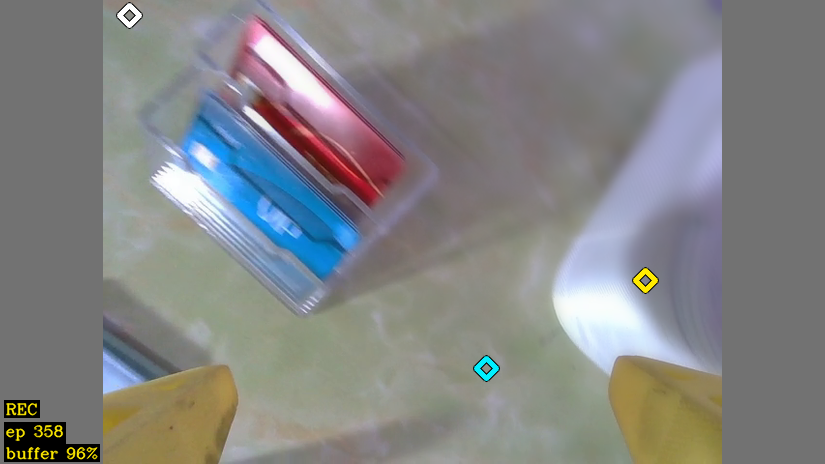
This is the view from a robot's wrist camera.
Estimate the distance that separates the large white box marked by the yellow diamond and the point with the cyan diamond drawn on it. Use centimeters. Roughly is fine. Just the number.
9
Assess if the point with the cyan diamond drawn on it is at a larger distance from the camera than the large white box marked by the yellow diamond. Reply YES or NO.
YES
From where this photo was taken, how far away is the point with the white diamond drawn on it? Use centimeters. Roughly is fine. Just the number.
20
